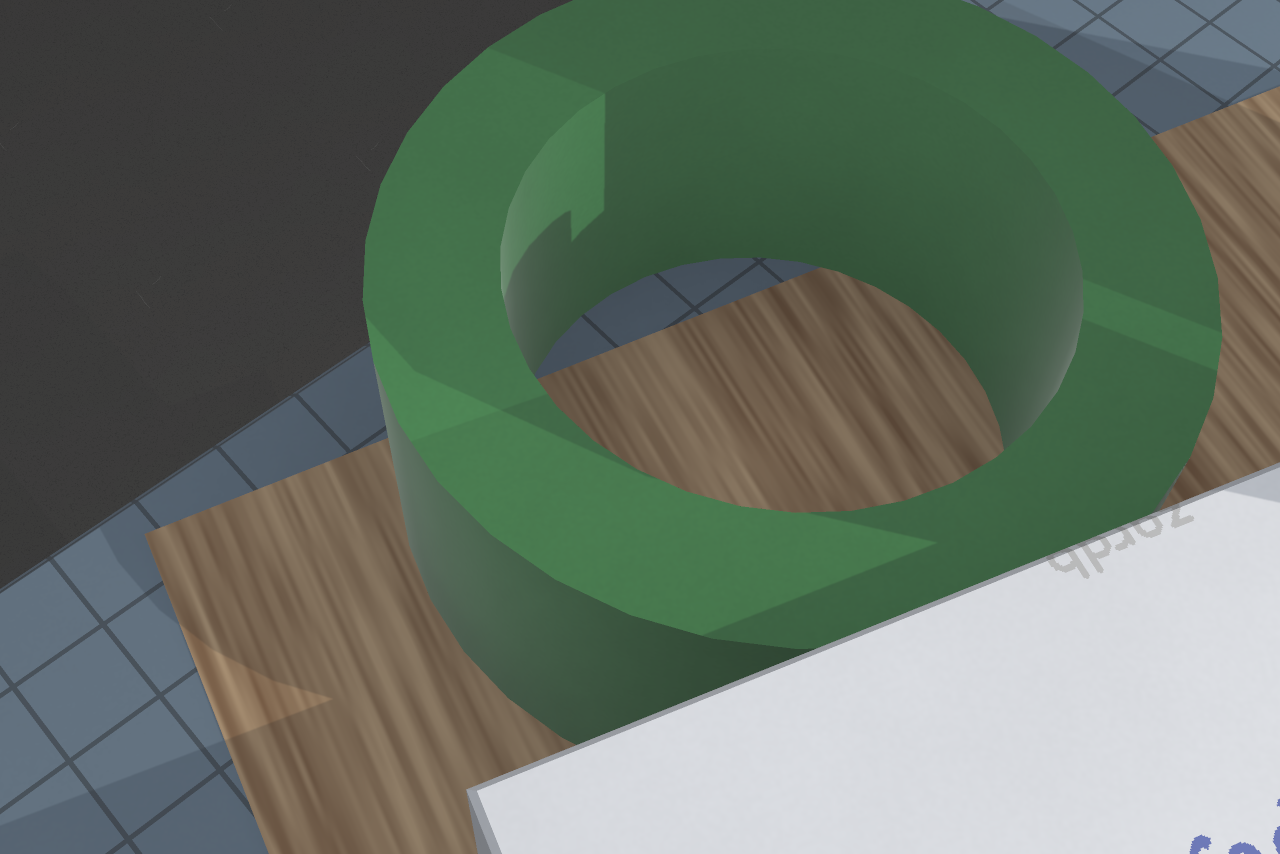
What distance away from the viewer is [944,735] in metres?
0.158

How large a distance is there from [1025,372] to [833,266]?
44mm

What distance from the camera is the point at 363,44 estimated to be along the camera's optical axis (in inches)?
60.55

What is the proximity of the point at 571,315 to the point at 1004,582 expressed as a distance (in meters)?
0.118

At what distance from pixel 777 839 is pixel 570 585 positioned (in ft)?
0.162

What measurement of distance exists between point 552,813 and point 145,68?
1476 mm

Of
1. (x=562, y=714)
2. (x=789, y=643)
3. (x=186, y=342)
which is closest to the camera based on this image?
(x=789, y=643)

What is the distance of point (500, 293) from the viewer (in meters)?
0.215

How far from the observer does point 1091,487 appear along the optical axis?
201 mm

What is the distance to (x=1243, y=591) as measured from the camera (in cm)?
16.7

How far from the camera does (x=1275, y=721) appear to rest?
0.522 feet

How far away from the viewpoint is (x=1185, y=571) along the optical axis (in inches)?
6.60

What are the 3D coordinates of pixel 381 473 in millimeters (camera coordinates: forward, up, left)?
(256, -7, 39)

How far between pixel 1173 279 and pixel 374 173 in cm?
128.9

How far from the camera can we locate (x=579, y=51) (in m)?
0.238

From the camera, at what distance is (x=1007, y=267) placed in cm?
24.6

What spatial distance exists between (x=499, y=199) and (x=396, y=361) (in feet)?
0.094

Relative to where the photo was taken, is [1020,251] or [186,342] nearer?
[1020,251]

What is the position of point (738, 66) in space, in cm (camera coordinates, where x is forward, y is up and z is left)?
(24.2, 5.2, -1.4)

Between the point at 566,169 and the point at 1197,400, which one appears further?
the point at 566,169

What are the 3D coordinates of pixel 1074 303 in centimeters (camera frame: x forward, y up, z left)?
(22.2, 1.6, -5.7)

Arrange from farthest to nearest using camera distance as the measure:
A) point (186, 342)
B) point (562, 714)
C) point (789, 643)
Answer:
1. point (186, 342)
2. point (562, 714)
3. point (789, 643)

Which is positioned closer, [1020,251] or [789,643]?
[789,643]
